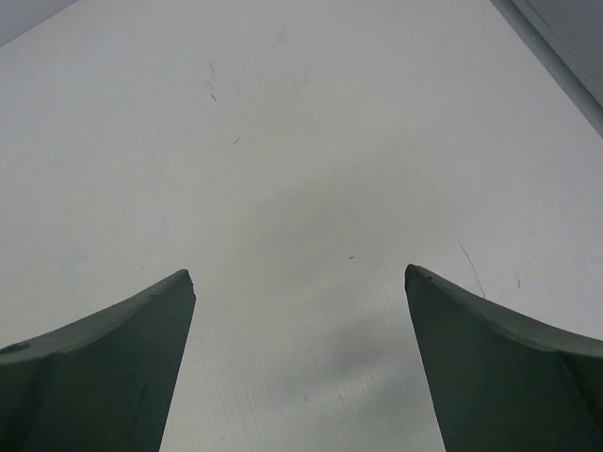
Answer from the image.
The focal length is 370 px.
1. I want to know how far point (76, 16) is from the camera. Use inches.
20.3
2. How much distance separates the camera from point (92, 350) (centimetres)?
7.8
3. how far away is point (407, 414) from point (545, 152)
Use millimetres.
235
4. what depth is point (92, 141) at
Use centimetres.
43.6
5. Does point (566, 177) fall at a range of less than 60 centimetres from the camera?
yes
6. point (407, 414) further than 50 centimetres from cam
no
